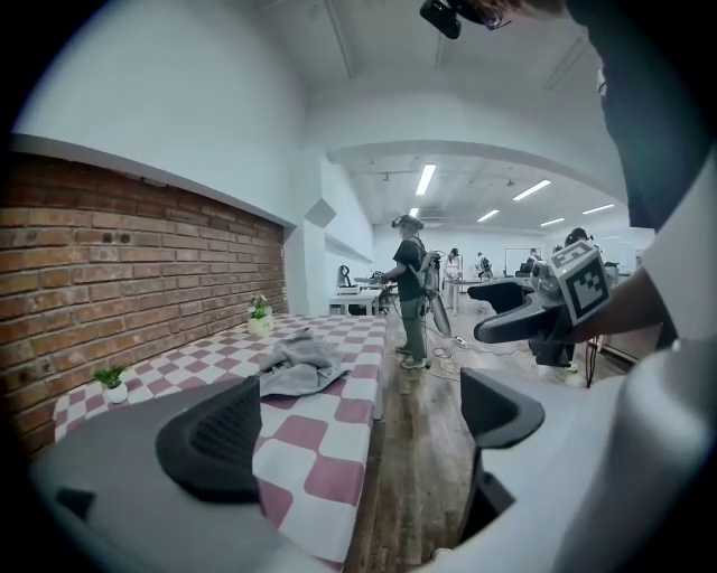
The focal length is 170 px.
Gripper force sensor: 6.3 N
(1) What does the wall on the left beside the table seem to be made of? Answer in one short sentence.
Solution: It seems to be made of reddish-brown bricks.
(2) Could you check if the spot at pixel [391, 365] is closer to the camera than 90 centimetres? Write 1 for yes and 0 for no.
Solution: 0
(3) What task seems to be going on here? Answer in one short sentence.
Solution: Someone seems to be using hand-held grippers to handle the crumpled grey cloth on the table, perhaps to fold it.
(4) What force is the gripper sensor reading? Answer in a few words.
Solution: 6.3 N
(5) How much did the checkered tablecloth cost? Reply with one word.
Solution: Unknown
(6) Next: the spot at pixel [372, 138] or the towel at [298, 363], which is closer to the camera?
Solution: the towel at [298, 363]
